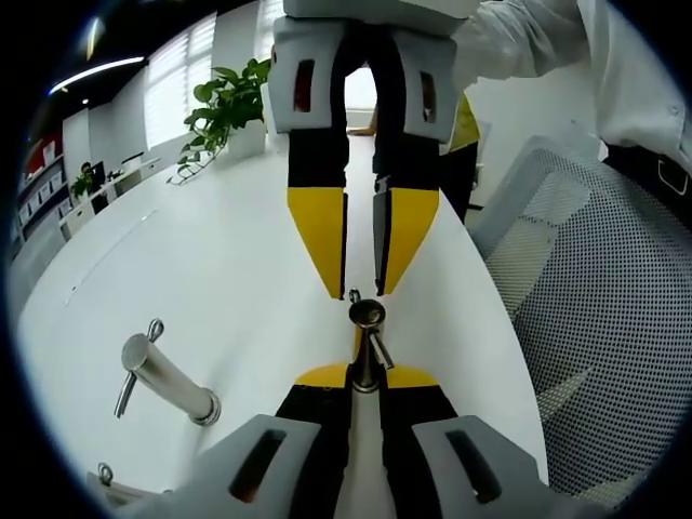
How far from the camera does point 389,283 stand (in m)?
0.097

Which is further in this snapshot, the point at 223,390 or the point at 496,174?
the point at 496,174

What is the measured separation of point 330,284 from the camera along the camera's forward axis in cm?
9.2

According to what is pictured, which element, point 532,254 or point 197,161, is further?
point 197,161

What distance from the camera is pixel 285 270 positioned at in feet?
0.633

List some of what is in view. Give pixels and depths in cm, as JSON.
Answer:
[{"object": "metal pin", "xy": [367, 318], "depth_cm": 8.5}]

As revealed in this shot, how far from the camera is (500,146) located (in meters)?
1.486

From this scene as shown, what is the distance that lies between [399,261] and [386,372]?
0.050 metres

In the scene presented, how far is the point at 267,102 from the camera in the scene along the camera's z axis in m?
0.067

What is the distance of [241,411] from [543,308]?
0.296 metres

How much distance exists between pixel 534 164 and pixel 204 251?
1.263 feet

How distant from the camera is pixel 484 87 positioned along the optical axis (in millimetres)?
1142

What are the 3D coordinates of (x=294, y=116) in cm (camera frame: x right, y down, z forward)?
(-2.5, -5.4, 6.9)

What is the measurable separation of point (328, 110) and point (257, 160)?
64.6cm

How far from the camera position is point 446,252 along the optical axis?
224 millimetres

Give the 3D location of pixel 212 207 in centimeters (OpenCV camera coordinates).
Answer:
(-24.7, -9.3, 30.9)

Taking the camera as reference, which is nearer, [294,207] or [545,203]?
[294,207]

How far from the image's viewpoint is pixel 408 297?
0.173 meters
